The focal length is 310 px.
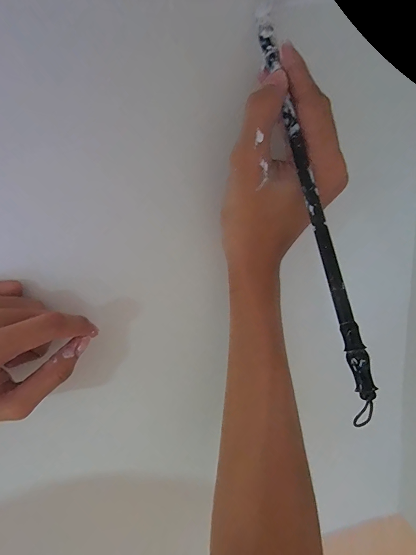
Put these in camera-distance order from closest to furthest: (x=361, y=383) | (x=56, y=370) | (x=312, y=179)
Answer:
(x=361, y=383)
(x=312, y=179)
(x=56, y=370)

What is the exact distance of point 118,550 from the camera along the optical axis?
343mm

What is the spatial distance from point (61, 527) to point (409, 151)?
528mm

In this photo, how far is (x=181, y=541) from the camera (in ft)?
1.12

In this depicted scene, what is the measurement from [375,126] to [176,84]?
19.0cm

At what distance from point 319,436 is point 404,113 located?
13.60 inches

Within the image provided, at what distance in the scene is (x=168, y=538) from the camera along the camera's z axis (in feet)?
1.13

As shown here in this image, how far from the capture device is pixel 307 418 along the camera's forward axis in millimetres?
360

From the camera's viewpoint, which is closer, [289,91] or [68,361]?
[289,91]

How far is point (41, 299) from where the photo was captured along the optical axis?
23.3 cm

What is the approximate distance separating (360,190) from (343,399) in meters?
0.23

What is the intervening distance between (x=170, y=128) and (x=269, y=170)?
131 mm

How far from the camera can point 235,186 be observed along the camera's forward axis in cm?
19.7

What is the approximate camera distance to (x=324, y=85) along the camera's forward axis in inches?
10.98

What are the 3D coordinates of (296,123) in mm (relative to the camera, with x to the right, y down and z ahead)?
(53, -92, 185)

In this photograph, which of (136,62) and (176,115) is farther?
(176,115)

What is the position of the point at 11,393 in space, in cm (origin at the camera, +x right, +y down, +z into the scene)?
(-12.8, 7.6, 20.1)

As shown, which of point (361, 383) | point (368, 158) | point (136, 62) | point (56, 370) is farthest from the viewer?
point (368, 158)

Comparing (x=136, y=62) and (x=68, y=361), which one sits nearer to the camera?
(x=68, y=361)

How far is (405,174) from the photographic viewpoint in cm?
28.7

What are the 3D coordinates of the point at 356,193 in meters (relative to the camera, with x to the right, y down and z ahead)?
(0.151, -0.085, 0.313)

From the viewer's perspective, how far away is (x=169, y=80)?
0.25 m

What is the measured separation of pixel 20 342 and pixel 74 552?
30.5cm
